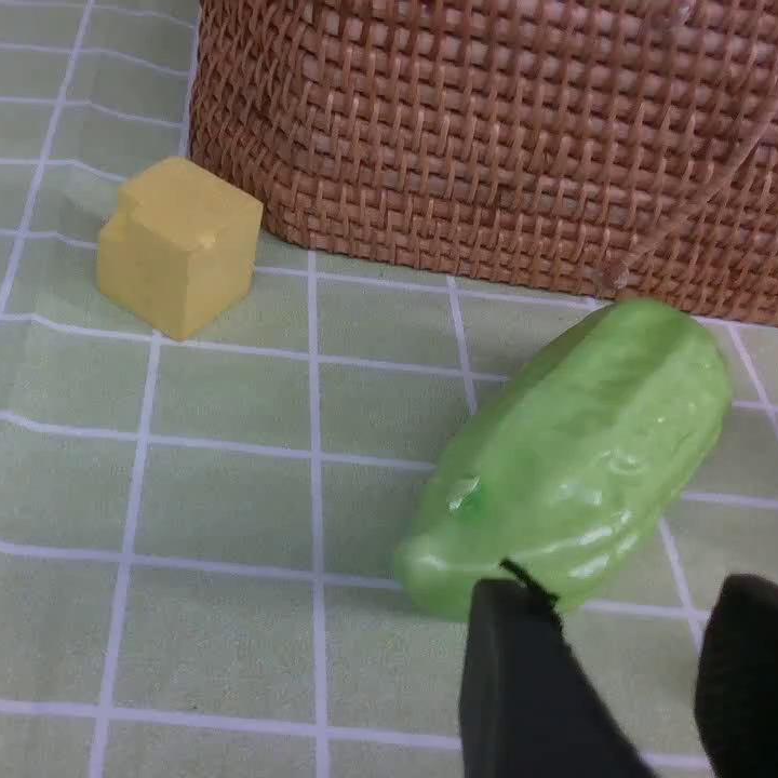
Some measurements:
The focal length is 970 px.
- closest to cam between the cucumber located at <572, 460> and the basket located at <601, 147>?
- the cucumber
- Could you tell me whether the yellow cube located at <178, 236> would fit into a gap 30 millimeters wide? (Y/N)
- N
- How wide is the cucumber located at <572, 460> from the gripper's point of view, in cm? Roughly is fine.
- approx. 5 centimeters
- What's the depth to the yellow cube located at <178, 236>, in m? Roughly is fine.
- approx. 0.27 meters
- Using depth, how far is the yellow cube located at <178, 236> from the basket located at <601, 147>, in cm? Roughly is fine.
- approx. 13 centimeters
